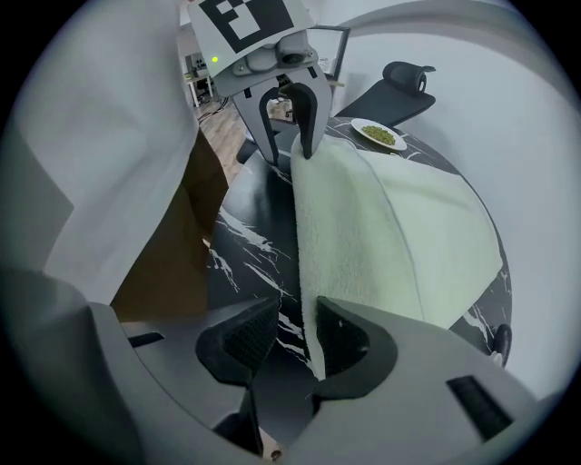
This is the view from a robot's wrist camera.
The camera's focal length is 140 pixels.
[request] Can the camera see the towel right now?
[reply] yes
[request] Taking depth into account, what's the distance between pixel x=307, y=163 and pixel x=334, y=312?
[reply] Looks like 16 centimeters.
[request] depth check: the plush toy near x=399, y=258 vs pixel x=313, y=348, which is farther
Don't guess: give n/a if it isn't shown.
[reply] n/a
